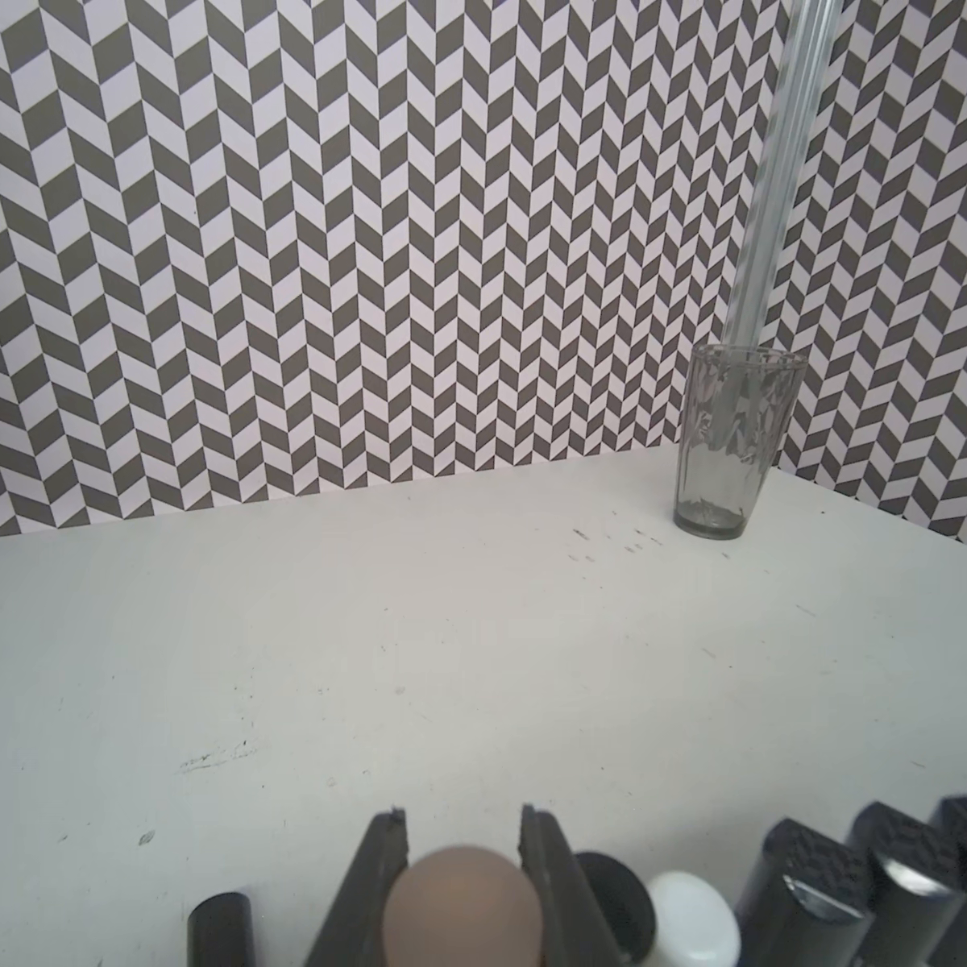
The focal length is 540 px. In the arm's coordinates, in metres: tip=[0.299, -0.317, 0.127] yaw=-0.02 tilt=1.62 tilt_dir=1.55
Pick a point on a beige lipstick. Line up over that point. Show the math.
Beige lipstick: at (459, 902)
Where the gripper would land: below the image
Gap right in the image ≈ 0.000 m
Gap up in the image ≈ -0.020 m (as if seen from straight overhead; perspective puts the point's pixel above the landing spot)
Image right, in the arm's axes = (cos(yaw), sin(yaw)) = (cos(-0.02), sin(-0.02)) = (1.000, -0.020)
Image up, in the arm's axes = (-sin(yaw), cos(yaw)) = (0.020, 1.000)
Move = gap right * image right + gap up * image up = 0.000 * (1.000, -0.020) + (-0.020) * (0.020, 1.000) = (0.000, -0.020) m
New position = tip + move = (0.299, -0.317) + (0.000, -0.020) = (0.299, -0.337) m
Distance to move = sqrt(0.000^2 + (-0.020)^2) = 0.02000 m
Lined up before moving (within 0.02 m)? 0.02000 >= 0.02, so no
